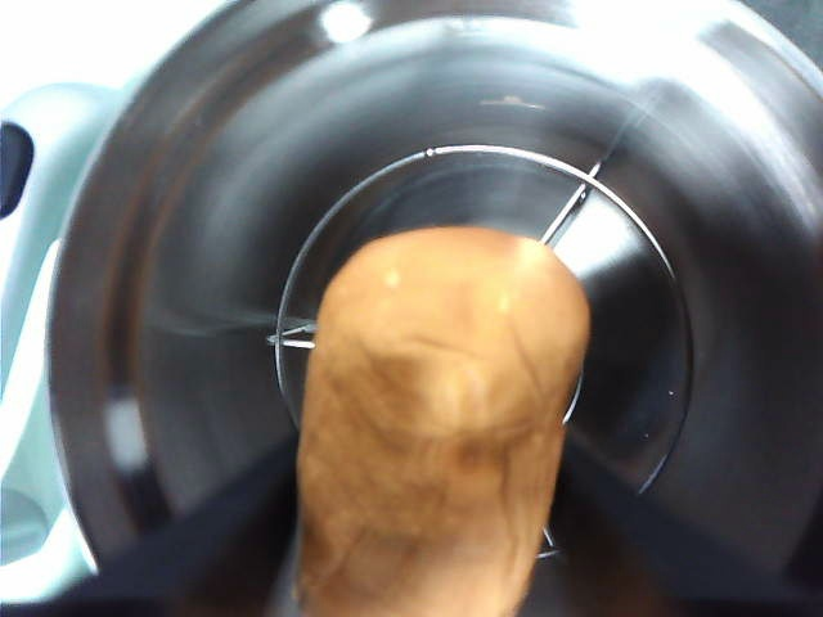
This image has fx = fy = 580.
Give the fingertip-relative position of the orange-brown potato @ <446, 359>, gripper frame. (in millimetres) right by 3 mm / up by 35 mm / back by 29 mm
